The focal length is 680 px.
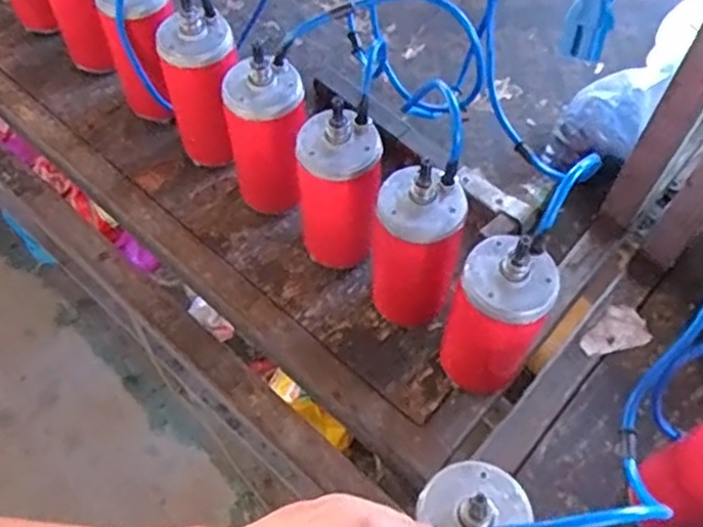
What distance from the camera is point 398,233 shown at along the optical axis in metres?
0.558

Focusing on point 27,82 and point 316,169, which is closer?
point 316,169

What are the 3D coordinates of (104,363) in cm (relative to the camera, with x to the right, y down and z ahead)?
(-53.9, 21.9, 151.2)

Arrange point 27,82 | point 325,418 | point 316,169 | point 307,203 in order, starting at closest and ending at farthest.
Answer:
1. point 316,169
2. point 307,203
3. point 27,82
4. point 325,418

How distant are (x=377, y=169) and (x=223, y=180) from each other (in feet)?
0.813

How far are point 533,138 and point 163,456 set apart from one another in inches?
39.61

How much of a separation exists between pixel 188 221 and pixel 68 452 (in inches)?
35.27

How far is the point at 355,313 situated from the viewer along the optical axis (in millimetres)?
698

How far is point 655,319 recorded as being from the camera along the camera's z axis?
711 mm

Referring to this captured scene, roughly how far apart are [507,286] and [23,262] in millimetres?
1411

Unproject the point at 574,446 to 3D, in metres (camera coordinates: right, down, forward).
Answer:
(0.207, 0.170, 0.635)

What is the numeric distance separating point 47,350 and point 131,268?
0.923 m

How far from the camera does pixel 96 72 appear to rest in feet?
2.811

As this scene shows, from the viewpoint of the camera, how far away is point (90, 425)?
4.769ft

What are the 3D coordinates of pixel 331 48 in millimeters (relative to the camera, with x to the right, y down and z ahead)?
(-27, -287, 898)

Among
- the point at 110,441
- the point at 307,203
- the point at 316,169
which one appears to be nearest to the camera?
the point at 316,169

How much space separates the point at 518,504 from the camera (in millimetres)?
446

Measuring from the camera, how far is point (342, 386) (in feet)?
2.172

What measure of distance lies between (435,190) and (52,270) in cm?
128.5

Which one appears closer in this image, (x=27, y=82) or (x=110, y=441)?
(x=27, y=82)

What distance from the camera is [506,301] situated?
0.518 meters

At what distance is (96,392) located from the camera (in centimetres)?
148.1
